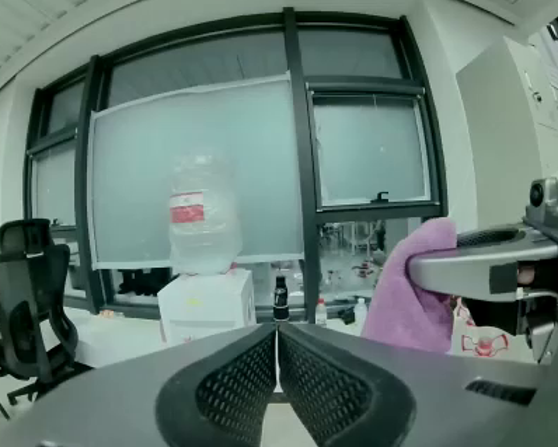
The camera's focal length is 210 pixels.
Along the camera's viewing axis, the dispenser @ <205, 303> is 64 cm out.
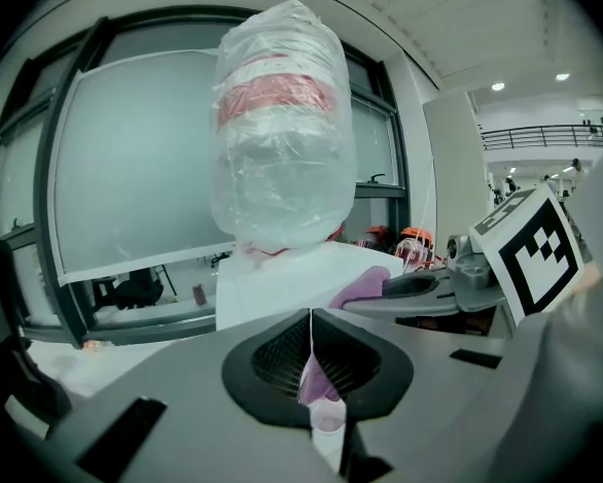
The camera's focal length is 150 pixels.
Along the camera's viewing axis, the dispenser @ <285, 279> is 20 cm out.
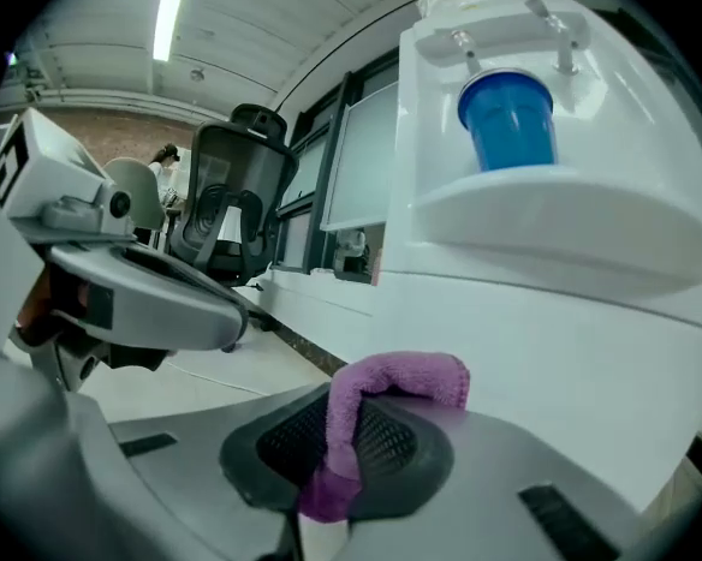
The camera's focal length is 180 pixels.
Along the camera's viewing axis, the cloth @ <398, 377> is 8 cm out.
